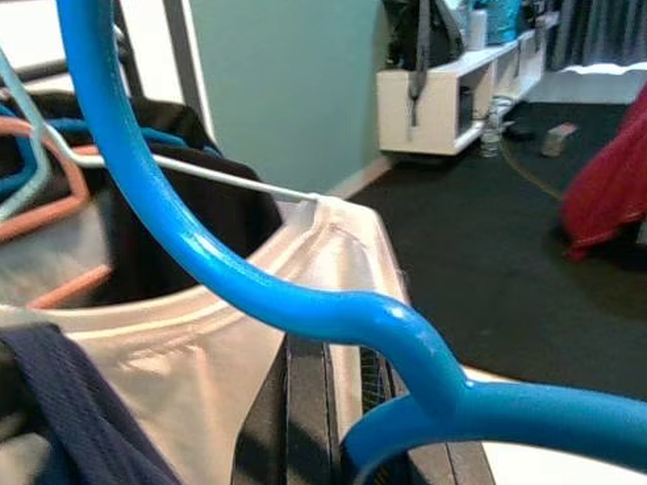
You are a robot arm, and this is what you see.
i need the depth for the point at (242, 267)
Report lengths in mm. No need to be exact. Answer in a sentence.
Along the camera's viewing axis, the point at (242, 267) is 63 mm out.
Calculate the distance from the point at (87, 20) to the point at (242, 267). Report lengths in mm. No need to be exact. Answer in a sentence.
The segment joining the point at (87, 20) and the point at (242, 267) has a length of 35 mm.
The point at (29, 189) and the point at (454, 376): which one is nearer to the camera? Answer in a sentence.
Of the point at (29, 189) and the point at (454, 376), the camera is closer to the point at (454, 376).
Which is the closer of the two, the point at (120, 222) or the point at (87, 20)? Answer in a sentence.
In the depth comparison of the point at (120, 222) and the point at (87, 20), the closer one is the point at (87, 20).
What's the camera depth reading for the point at (101, 329) (mm)? No need to be exact. Answer in a sentence.
From the look of it, the point at (101, 329) is 258 mm from the camera.
